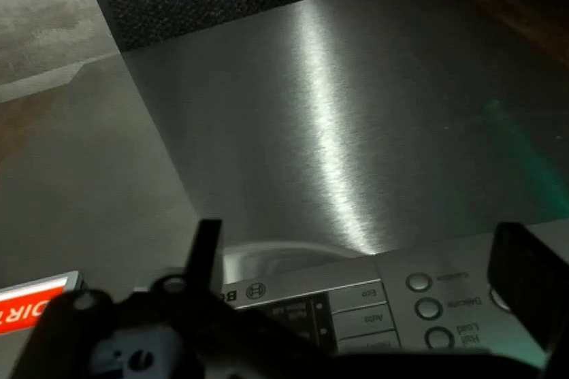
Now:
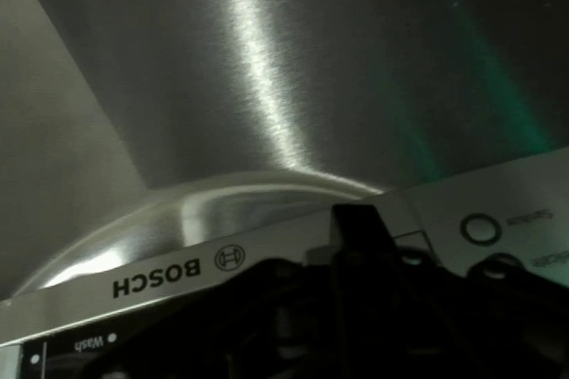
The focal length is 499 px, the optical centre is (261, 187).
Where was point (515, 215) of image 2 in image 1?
[443, 274]
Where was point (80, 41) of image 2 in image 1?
[175, 143]
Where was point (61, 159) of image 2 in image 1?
[154, 225]
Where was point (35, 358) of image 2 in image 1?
hidden
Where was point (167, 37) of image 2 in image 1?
[237, 142]
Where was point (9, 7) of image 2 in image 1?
[127, 115]
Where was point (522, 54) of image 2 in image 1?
[486, 166]
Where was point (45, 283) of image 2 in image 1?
hidden
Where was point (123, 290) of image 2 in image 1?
hidden
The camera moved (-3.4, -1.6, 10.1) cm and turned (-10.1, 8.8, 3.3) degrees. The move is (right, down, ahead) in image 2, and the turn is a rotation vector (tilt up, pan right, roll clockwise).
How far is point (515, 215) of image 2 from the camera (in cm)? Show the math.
In image 1: (443, 274)
Lens distortion: small
With the camera's turn undone = (443, 274) rotated by (10.1, -8.8, -3.3) degrees = (360, 175)
Shift in x = 360 - 515 = -155 px
Pixels from centre = 360 - 261 = 99 px
Depth = (focal length * move right - pixels from centre * move ahead) / shift = (499 * (-3.4) - 99 * 10.1) / (-155) = (-1696.6 - 999.9) / (-155) = -2696.5 / (-155) = 17.4 cm
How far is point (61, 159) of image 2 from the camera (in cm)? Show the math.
In image 1: (154, 225)
Lens distortion: small
With the camera's turn undone = (154, 225) rotated by (10.1, -8.8, -3.3) degrees = (70, 145)
Shift in y = 145 - 159 = -14 px
Pixels from centre = 145 - 187 = -42 px
Depth = (focal length * move down - pixels from centre * move ahead) / shift = (499 * (-1.6) - (-42) * 10.1) / (-14) = (-798.4 - (-424.2)) / (-14) = -374.2 / (-14) = 26.7 cm
